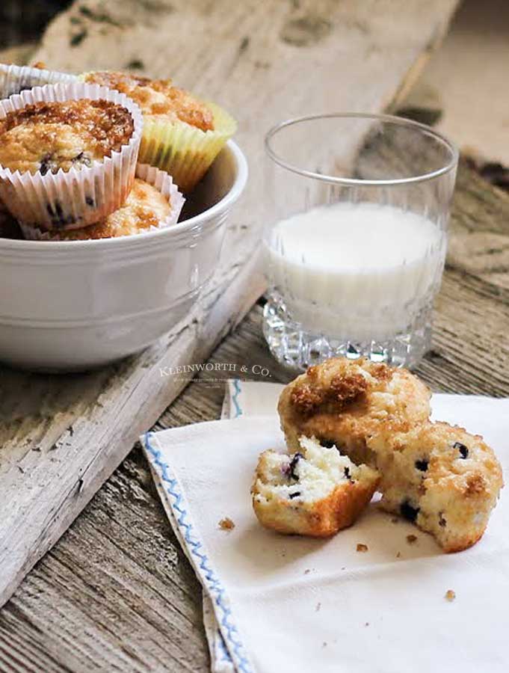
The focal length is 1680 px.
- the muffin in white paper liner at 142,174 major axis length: 6.5 centimeters
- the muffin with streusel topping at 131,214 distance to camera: 67.3 centimeters
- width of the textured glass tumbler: 8.1 centimeters
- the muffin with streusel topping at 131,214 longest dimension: 6.4 centimeters
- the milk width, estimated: 7.8 centimeters
